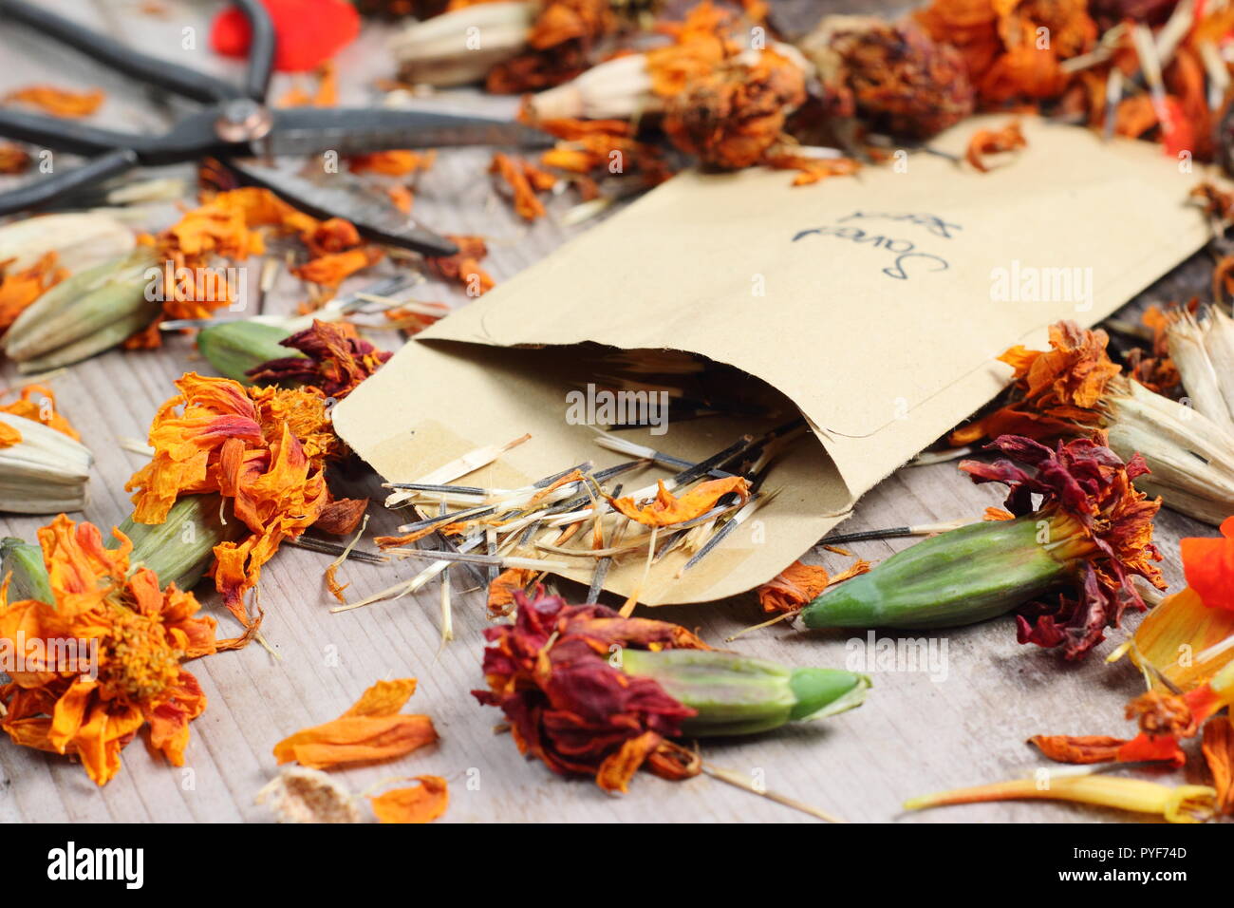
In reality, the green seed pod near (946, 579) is 1.0 cm wide.
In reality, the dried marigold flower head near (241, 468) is 2.7 cm wide.
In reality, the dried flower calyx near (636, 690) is 1.7 cm wide.
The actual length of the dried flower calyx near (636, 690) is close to 3.7 cm.
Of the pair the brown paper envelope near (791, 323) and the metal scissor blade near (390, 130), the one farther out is the metal scissor blade.
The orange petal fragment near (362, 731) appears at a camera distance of 17.6 cm.
